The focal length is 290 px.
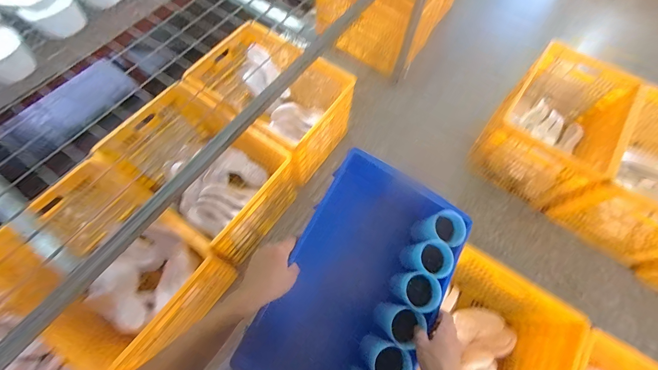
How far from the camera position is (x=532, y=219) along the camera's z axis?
1.47m

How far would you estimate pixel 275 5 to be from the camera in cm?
85.1

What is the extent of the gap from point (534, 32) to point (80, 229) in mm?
2878

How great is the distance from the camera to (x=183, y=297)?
3.195ft

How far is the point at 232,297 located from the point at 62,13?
0.91 m

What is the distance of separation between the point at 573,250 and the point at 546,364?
2.185ft

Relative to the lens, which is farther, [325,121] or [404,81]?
[404,81]

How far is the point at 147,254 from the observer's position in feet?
4.11

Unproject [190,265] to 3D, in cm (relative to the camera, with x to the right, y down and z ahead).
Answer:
(-54.6, 31.7, 116.0)

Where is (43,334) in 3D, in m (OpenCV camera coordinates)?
(-0.999, 0.522, 1.028)

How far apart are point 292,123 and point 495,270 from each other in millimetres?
1146

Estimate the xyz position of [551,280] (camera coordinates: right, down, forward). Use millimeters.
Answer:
(1048, 450, 1384)

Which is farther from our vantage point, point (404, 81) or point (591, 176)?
point (404, 81)

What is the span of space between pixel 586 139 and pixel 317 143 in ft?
4.75

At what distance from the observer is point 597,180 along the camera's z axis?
121.1 cm

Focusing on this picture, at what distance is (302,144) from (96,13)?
0.74 metres

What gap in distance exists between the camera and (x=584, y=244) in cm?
142.5

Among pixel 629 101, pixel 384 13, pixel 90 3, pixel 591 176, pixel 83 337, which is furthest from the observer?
pixel 384 13

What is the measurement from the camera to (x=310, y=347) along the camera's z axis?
48.3 centimetres

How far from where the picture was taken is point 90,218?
132.7 cm

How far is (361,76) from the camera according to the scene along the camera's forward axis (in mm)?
1811

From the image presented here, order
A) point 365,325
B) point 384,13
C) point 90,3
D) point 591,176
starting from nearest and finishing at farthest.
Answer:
point 365,325 < point 90,3 < point 591,176 < point 384,13
